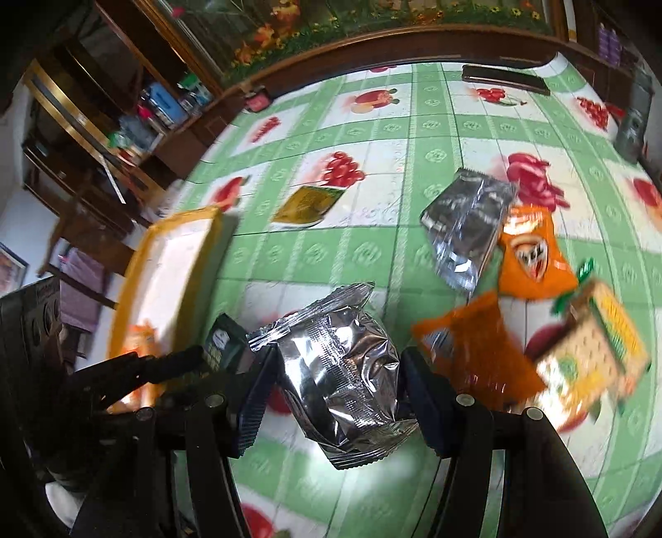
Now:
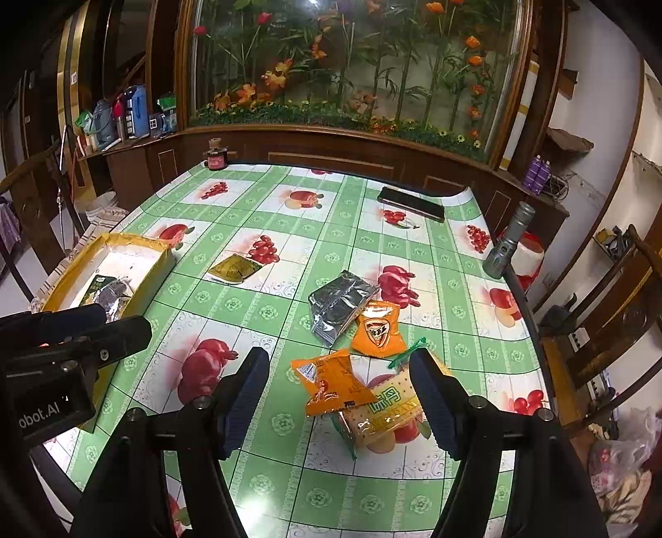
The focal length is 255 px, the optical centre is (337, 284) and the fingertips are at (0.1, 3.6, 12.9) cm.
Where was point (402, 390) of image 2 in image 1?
[581, 358]
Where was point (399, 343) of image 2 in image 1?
[563, 271]
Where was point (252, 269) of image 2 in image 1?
[330, 199]
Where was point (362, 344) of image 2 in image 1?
[513, 281]
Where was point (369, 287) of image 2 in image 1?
[507, 187]
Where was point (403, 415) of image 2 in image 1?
[583, 399]
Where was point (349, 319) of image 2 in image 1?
[491, 243]
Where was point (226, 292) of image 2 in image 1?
[303, 240]
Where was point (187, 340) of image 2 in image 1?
[264, 319]
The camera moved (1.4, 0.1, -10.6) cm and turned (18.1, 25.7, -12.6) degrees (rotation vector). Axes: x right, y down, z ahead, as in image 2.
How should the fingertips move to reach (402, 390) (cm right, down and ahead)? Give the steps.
Same point in image 1: (581, 358)
Lens distortion: too large to triangulate
Depth ≈ 22.1 cm
Right of the camera ≈ 6.1 cm
Down from the camera ≈ 9.9 cm
From the fingertips = (right, down, depth) − fingertips = (6.1, 9.9, 22.1) − (0.1, 3.6, 12.9) = (6.0, 6.3, 9.2) cm
Is that point where the fingertips would close? no
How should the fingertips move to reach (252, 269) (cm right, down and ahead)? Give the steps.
Same point in image 1: (330, 199)
Lens distortion: too large to triangulate
Depth ≈ 33.7 cm
Right of the camera ≈ -11.8 cm
Down from the camera ≈ -2.1 cm
From the fingertips = (right, down, depth) − fingertips = (-11.8, -2.1, 33.7) − (0.1, 3.6, 12.9) = (-11.9, -5.7, 20.8) cm
Is that point where the fingertips would close? no
